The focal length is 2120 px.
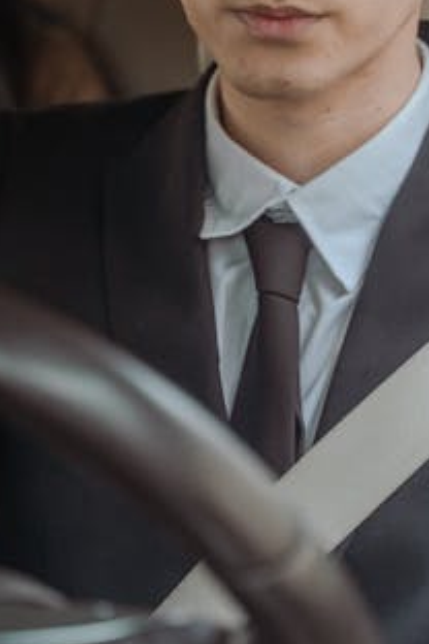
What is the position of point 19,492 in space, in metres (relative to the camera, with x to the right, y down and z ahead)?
(-0.10, 0.09, 1.10)

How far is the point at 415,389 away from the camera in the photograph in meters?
1.08

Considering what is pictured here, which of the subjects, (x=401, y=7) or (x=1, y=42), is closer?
(x=401, y=7)

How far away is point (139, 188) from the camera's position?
1.18 m

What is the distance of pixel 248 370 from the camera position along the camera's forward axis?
3.54 ft

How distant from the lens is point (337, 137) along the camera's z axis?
1.12m

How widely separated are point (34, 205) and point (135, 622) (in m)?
0.36

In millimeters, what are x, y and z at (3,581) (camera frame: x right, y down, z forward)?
(-93, 114, 934)

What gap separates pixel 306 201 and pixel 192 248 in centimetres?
7

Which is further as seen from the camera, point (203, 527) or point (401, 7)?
point (401, 7)

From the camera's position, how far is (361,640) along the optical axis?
0.82m

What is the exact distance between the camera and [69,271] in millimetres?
1133

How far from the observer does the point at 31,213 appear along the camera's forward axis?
1190 mm

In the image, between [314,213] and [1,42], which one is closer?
[314,213]

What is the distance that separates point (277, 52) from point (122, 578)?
0.27 m

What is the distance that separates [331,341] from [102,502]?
157mm

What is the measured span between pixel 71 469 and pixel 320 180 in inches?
8.5

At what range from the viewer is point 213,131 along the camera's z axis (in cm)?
115

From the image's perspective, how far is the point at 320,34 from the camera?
1049mm

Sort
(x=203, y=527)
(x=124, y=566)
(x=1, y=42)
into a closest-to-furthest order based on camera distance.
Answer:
(x=203, y=527) → (x=124, y=566) → (x=1, y=42)

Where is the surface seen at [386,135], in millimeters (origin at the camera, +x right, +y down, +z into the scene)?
(92, -100, 1134)

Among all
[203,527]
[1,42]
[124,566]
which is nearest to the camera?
[203,527]

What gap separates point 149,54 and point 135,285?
7.7 inches
